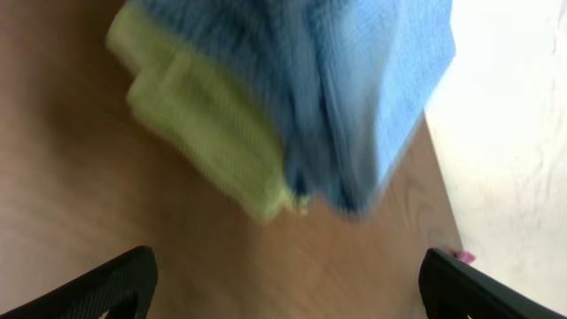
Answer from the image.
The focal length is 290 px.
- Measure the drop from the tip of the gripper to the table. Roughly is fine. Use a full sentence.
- The fingertips are 4 in off the table.
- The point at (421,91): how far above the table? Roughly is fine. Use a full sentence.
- Relative to the table, the height of the point at (421,91) is 4 in.
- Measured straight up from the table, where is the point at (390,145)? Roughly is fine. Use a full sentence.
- Relative to the table, the height of the point at (390,145) is 4 in.
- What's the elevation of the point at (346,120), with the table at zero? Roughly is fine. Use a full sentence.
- The point at (346,120) is 4 in above the table.
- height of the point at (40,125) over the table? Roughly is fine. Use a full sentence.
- Measured up from the table, the point at (40,125) is at 0 in.
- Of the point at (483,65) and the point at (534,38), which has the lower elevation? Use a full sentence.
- Of the point at (483,65) and the point at (534,38), the point at (483,65) is lower.
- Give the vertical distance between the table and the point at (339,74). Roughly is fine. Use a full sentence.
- Measured up from the table, the point at (339,74) is at 4 in.
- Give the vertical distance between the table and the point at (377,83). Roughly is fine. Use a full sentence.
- The point at (377,83) is 4 in above the table.
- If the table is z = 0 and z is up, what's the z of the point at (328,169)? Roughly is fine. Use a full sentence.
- Measured up from the table, the point at (328,169) is at 4 in.
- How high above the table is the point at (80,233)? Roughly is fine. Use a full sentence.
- Measured up from the table, the point at (80,233) is at 0 in.
